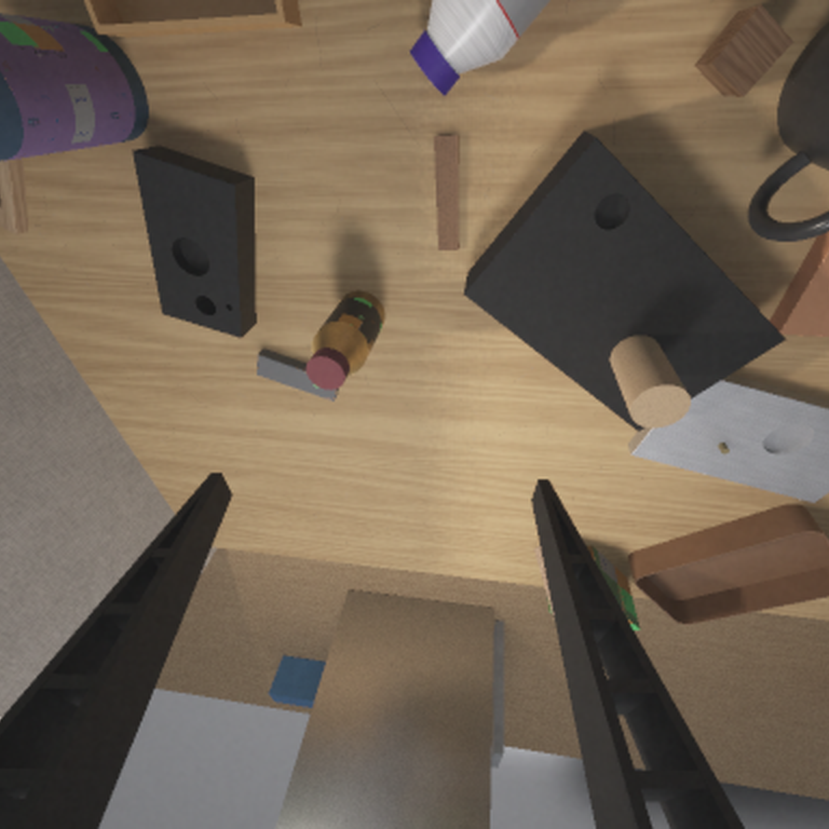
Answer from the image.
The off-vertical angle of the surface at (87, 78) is 0°.
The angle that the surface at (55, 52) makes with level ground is 90°.
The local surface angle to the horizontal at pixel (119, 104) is 90°.
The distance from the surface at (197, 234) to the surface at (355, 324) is 145mm.
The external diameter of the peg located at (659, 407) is 37mm.
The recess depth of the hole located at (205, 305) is 19mm.
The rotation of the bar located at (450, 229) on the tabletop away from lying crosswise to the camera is 86°.
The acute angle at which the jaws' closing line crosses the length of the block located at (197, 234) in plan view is 76°.
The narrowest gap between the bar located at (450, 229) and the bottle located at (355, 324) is 73mm.
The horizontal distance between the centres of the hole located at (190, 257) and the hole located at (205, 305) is 43mm.
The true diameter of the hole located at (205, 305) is 19mm.
